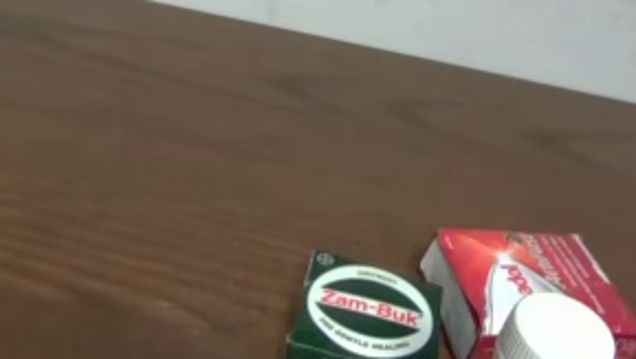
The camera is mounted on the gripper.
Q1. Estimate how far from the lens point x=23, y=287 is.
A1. about 32.0cm

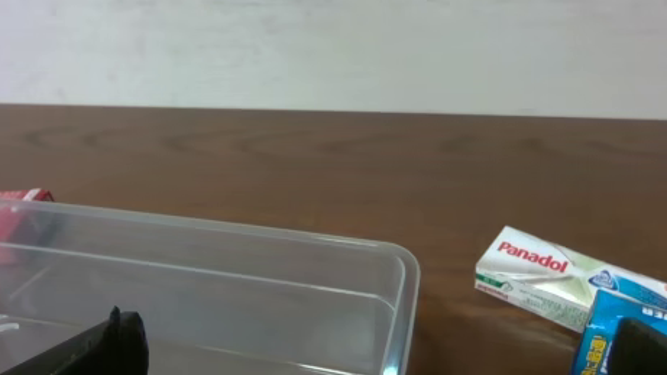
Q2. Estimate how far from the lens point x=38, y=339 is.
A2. about 33.5cm

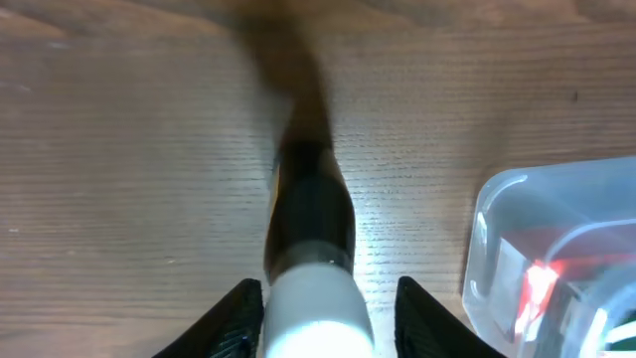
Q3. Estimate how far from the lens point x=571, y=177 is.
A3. about 19.4cm

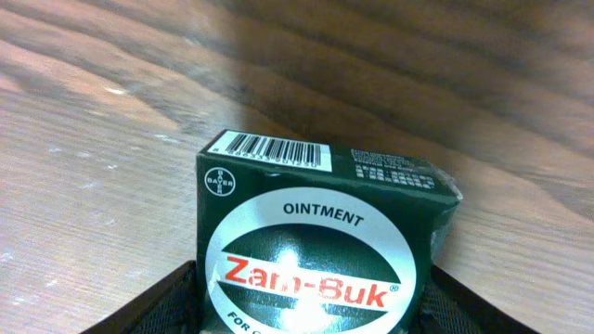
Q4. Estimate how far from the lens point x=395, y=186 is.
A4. about 6.9cm

